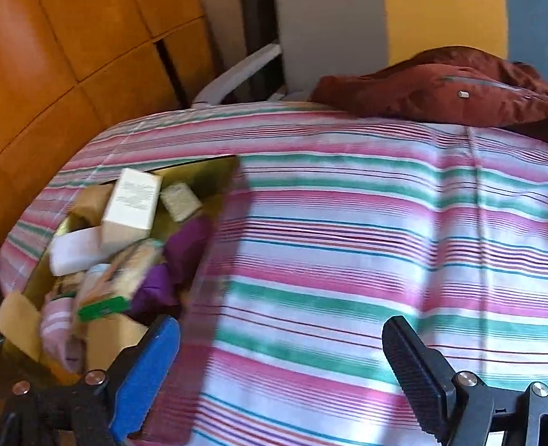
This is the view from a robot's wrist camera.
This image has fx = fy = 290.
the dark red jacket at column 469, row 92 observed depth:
28 centimetres.
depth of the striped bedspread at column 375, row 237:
24 centimetres.
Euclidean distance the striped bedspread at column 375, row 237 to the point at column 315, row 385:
13 centimetres.
